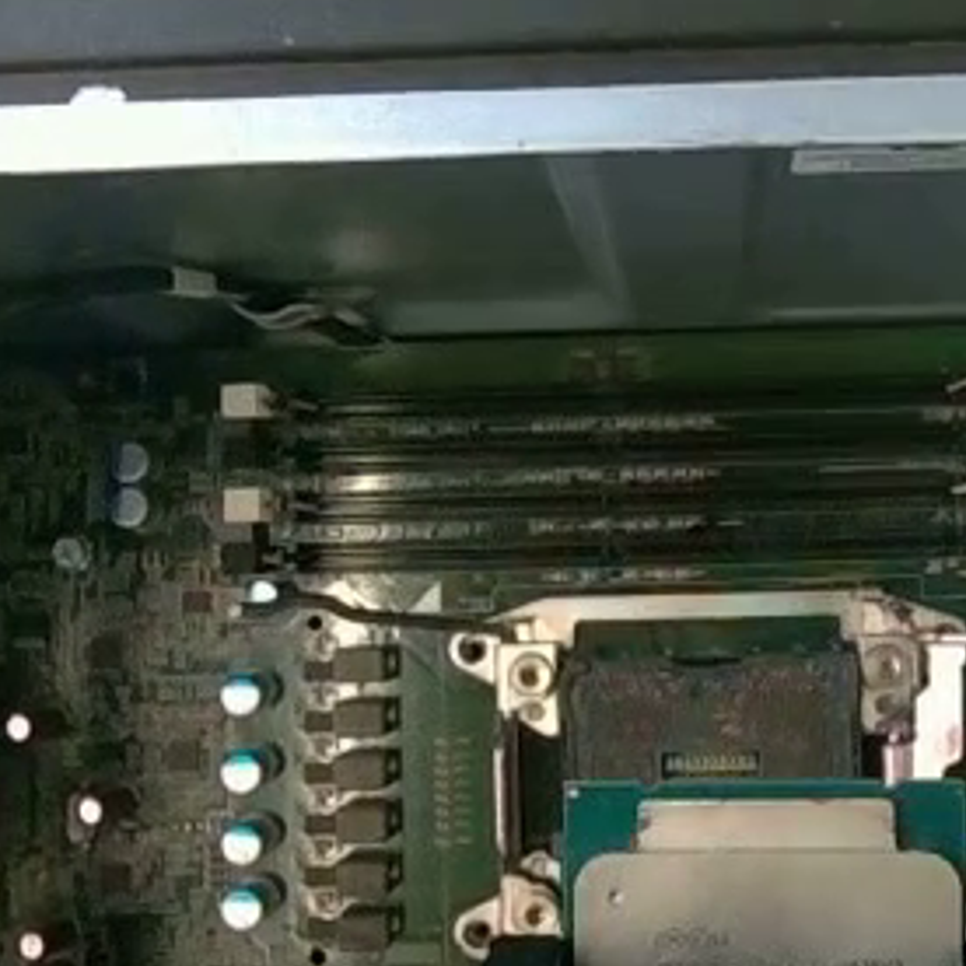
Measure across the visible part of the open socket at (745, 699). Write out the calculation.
Physical size ~ 5.9 cm
Edge pixels: (558, 703), (859, 697)
Size in pixels = sqrt((859 - 558)**2 + (703 - 697)**2) = 301 px
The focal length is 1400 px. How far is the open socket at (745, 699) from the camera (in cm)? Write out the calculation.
Distance = focal length * physical size / size in pixels = 1400 * 5.9 / 301 = 27.4 cm
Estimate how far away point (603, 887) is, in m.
0.153
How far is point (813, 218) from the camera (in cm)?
20.3
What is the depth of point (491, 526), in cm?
27.9
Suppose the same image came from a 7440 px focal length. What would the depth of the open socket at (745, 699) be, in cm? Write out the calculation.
Distance = focal length * physical size / size in pixels = 7440 * 5.9 / 301 = 145.8 cm
